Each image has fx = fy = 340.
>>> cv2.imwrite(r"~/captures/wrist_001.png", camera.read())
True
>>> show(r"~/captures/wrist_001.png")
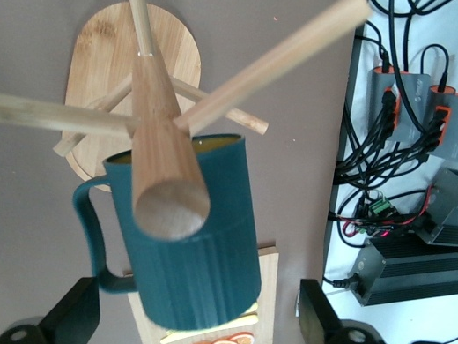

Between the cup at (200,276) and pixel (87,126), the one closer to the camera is pixel (87,126).
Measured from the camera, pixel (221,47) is 37 centimeters away.
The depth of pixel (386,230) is 56 centimeters.
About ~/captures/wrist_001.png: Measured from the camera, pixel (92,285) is 14 centimeters away.
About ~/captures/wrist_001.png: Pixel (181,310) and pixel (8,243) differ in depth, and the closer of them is pixel (181,310).
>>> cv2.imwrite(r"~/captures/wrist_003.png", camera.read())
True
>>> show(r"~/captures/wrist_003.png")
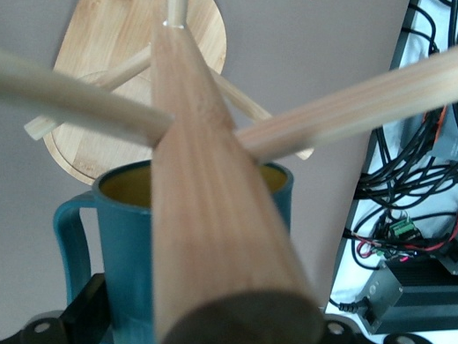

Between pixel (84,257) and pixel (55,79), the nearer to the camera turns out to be pixel (55,79).
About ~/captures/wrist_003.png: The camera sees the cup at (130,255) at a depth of 10 centimeters.
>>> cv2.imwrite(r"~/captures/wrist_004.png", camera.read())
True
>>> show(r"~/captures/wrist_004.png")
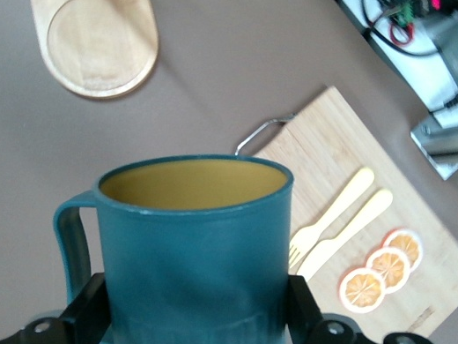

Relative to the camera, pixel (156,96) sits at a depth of 42 centimeters.
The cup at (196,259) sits 10 centimeters from the camera.
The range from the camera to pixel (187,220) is 10 centimeters.
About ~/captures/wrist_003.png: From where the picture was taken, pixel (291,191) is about 11 centimeters away.
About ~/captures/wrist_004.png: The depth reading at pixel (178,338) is 11 centimeters.
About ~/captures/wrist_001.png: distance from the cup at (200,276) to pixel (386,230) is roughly 47 centimeters
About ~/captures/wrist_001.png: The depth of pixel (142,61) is 19 centimeters.
